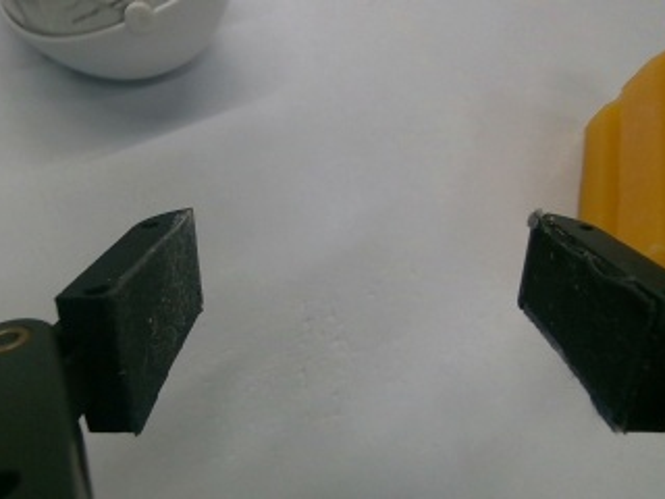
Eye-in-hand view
- Figure out whether the surface at [119, 342] or the surface at [393, 136] is nearer the camera.
- Pretty sure it's the surface at [119, 342].
- The surface at [316, 25] and the surface at [584, 448]: which of them is farther from the lens?
- The surface at [316, 25] is deeper.
- Point to the dish.
- [115, 38]
